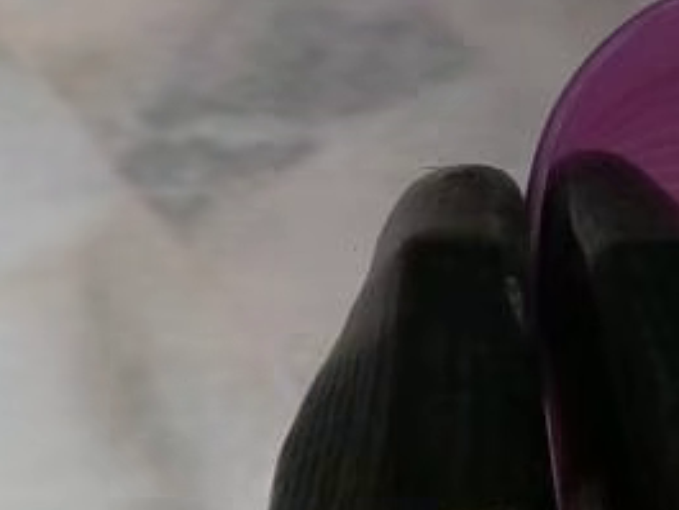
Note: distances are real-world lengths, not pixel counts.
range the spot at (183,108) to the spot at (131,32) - 77 millimeters
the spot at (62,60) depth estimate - 795 millimeters
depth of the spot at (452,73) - 765 millimeters
